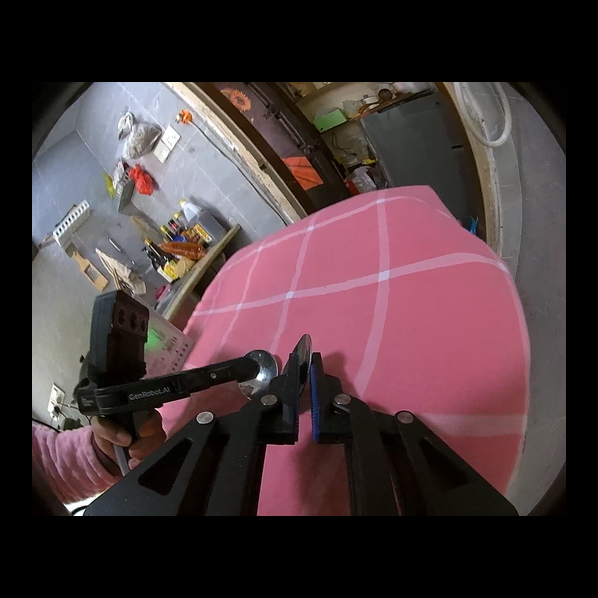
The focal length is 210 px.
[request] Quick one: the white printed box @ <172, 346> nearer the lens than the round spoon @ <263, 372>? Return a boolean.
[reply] false
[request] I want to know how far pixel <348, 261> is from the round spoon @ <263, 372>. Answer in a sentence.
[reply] distance from pixel <348, 261> to the round spoon @ <263, 372> is roughly 0.123 m
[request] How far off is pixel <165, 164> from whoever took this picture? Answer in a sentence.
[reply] The camera sees pixel <165, 164> at a depth of 0.563 m.
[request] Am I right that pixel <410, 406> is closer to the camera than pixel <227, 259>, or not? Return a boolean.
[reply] true
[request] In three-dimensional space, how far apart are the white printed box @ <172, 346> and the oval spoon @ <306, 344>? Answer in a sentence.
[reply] distance from the white printed box @ <172, 346> to the oval spoon @ <306, 344> is roughly 0.264 m
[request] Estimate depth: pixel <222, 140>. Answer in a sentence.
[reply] By my estimate, pixel <222, 140> is 0.481 m from the camera.
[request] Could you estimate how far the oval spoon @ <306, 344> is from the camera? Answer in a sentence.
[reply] The scene depth at the oval spoon @ <306, 344> is 0.126 m.
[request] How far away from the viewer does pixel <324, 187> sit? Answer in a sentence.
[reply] Pixel <324, 187> sits 1.211 m from the camera.
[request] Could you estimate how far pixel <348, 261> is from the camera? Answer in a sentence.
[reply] From the viewpoint of this photo, pixel <348, 261> is 0.181 m away.
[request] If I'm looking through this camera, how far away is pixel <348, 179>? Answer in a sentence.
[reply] Seen from the camera, pixel <348, 179> lies at a depth of 1.246 m.
